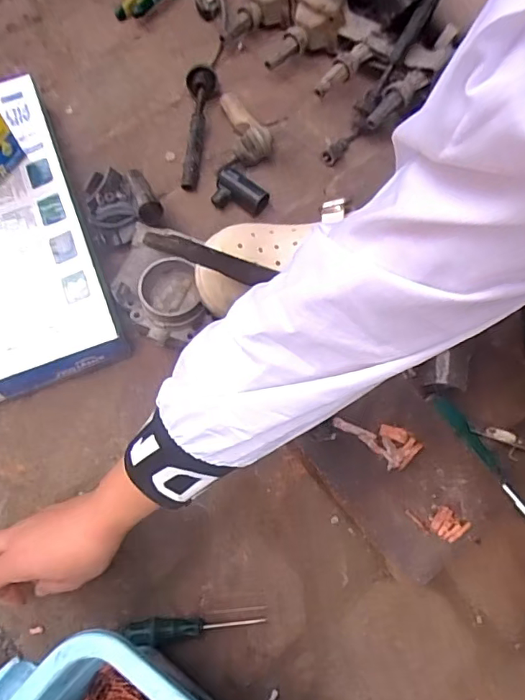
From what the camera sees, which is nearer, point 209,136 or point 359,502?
point 359,502

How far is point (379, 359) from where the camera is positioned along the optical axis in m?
0.26

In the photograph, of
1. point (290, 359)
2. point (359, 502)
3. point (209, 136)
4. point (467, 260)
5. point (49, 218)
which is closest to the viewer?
point (467, 260)

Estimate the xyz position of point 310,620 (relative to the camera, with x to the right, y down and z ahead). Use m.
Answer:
(0.043, 0.244, 0.467)

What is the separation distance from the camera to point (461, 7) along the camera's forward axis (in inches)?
24.94

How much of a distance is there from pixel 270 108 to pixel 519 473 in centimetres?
53.1

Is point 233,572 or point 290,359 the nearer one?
point 290,359

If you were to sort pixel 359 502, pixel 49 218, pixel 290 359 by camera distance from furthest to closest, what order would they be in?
pixel 49 218 > pixel 359 502 > pixel 290 359

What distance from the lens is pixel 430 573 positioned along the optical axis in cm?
42.8

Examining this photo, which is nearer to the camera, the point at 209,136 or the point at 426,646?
the point at 426,646

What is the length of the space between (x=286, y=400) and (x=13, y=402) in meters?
0.37

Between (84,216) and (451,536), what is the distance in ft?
1.59

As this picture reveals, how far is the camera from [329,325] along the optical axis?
248 millimetres

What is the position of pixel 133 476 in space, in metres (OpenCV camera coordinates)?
(-0.090, 0.088, 0.359)

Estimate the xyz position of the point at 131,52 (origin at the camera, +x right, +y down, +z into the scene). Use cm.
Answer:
(-17.7, -40.3, 69.9)

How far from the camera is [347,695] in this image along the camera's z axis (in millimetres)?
448

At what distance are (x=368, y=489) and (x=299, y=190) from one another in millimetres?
363

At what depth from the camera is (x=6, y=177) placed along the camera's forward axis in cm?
56.8

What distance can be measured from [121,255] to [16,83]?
0.778ft

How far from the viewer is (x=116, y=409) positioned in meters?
0.54

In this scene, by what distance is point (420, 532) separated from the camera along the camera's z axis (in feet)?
1.42

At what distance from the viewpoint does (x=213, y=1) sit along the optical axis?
727 millimetres

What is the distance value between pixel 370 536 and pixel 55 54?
71.9 centimetres
